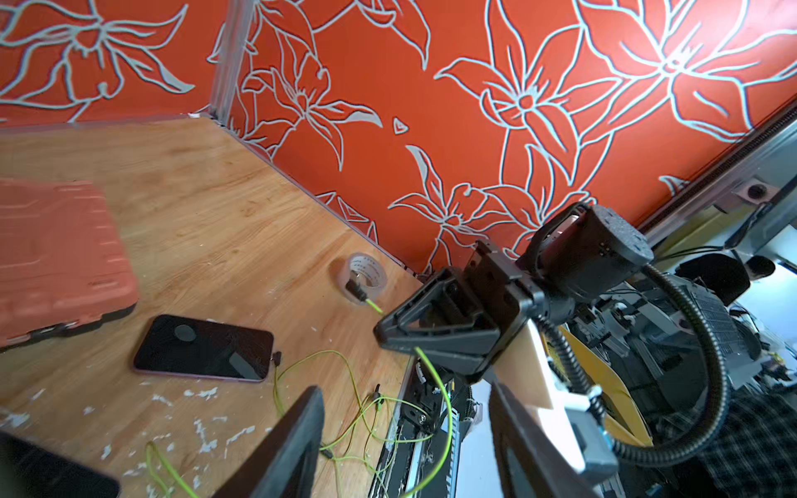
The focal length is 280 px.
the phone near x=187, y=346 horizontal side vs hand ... left
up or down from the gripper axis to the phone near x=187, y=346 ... down
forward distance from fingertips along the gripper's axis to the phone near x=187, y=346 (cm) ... 20
